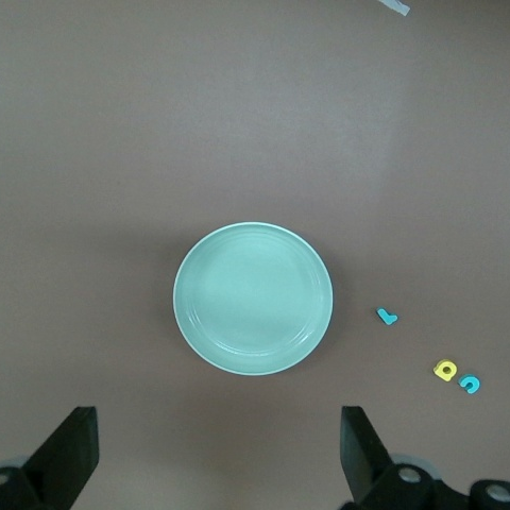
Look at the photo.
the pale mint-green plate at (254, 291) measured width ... 19.8 cm
